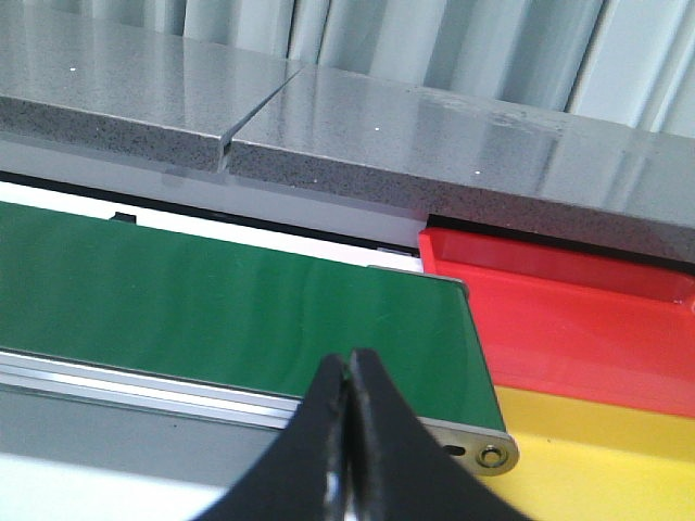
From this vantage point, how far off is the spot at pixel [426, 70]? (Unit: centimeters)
104.6 cm.
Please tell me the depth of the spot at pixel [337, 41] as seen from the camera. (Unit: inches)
40.4 in.
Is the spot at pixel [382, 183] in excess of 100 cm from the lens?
No.
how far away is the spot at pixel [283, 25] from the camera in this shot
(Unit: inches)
40.0 in.
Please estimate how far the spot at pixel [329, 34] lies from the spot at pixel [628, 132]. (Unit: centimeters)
57.5 cm.
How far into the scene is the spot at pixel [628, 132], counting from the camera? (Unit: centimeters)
96.4 cm.
